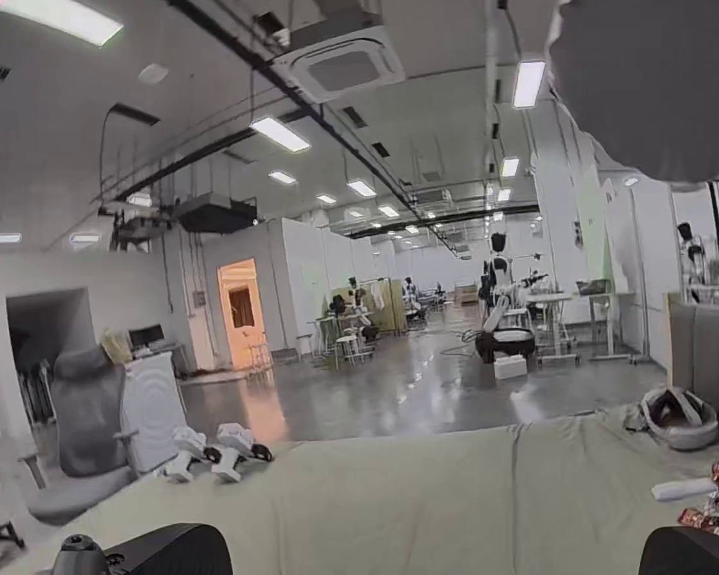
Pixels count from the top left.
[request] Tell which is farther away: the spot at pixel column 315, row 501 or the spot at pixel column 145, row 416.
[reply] spot at pixel column 145, row 416
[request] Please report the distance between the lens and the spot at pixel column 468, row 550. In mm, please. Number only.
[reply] 529
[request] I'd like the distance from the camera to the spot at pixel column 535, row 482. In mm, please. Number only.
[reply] 701
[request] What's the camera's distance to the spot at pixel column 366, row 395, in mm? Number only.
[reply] 3855
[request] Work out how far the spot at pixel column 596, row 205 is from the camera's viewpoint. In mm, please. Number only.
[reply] 3516
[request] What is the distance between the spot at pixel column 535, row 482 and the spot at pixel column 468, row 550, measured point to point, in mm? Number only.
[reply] 280
